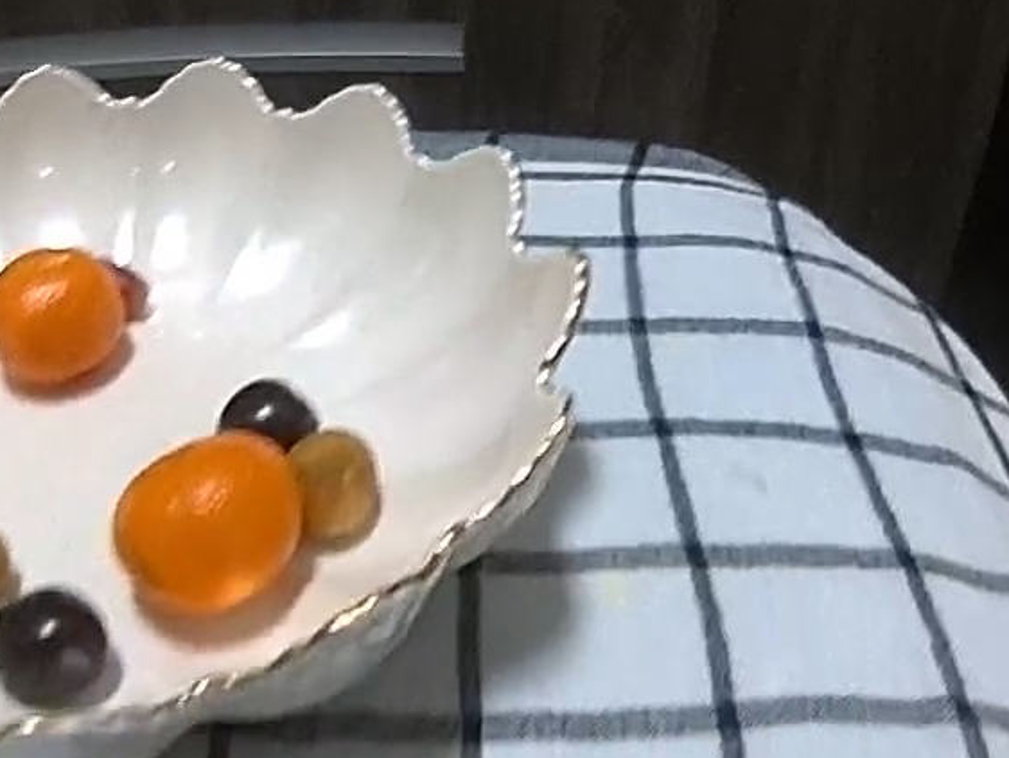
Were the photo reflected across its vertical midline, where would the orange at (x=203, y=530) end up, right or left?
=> Right.
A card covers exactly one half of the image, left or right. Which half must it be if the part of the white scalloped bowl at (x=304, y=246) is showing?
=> Right.
